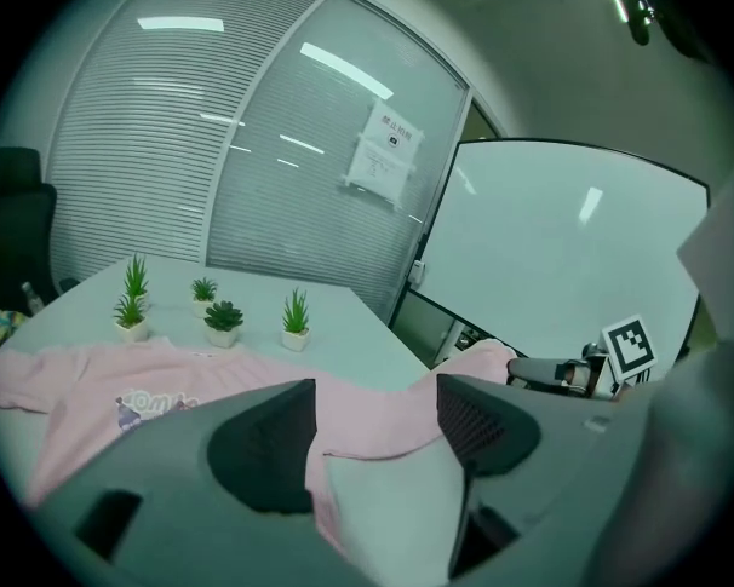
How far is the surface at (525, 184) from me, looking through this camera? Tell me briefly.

Relative to the camera, the surface at (525, 184) sits at a depth of 21.1 in.

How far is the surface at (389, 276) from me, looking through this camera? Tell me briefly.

Relative to the camera, the surface at (389, 276) sits at a depth of 44.8 in.

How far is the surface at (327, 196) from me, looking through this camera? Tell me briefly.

Relative to the camera, the surface at (327, 196) sits at a depth of 30.6 in.

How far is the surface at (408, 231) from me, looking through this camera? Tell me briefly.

Relative to the camera, the surface at (408, 231) sits at a depth of 42.0 in.

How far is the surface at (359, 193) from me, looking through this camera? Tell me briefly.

Relative to the camera, the surface at (359, 193) sits at a depth of 32.9 in.

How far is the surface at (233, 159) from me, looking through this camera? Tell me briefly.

Relative to the camera, the surface at (233, 159) sits at a depth of 21.1 in.

